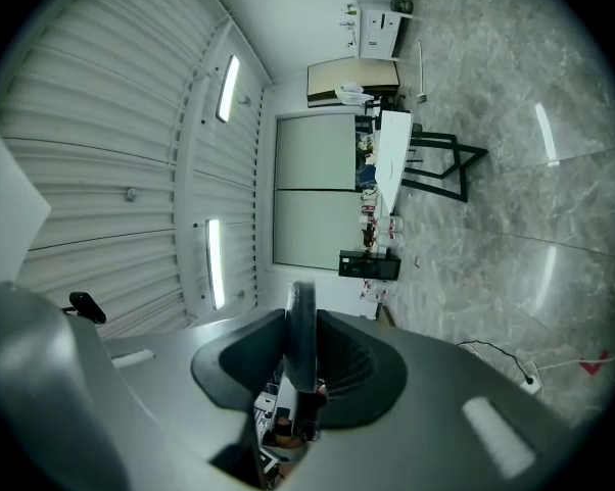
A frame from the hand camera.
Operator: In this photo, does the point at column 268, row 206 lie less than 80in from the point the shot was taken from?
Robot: no
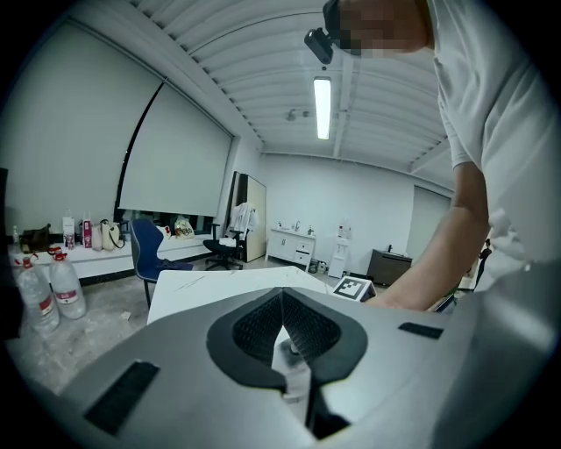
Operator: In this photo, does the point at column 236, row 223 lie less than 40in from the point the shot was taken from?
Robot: no
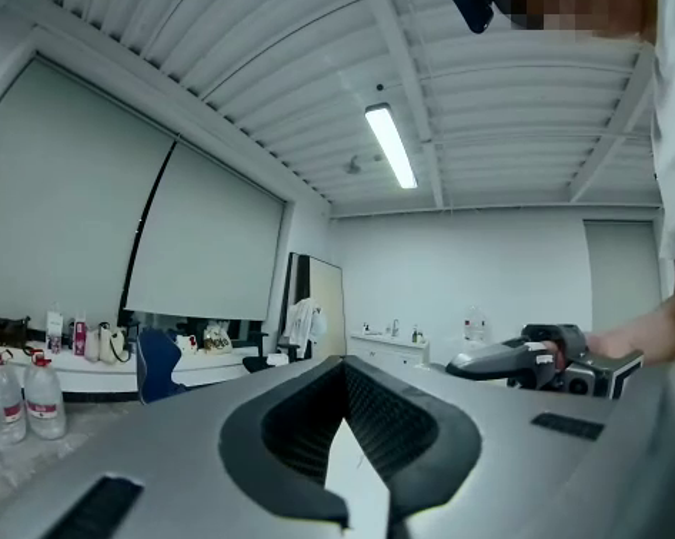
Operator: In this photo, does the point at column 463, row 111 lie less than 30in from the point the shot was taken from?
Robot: no
